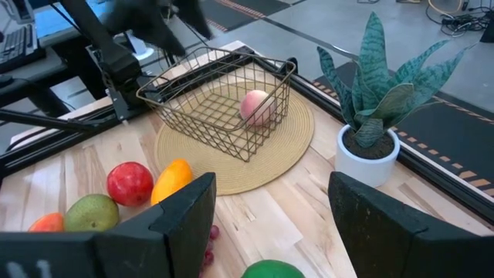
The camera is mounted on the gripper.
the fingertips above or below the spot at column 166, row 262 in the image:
above
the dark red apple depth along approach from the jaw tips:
29.7 cm
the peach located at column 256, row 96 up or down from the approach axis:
down
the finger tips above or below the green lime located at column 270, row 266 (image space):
above
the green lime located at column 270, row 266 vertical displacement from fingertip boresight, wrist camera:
down by 20.2 cm
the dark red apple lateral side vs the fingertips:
left
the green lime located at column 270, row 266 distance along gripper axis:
14.2 cm
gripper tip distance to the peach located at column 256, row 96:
44.7 cm
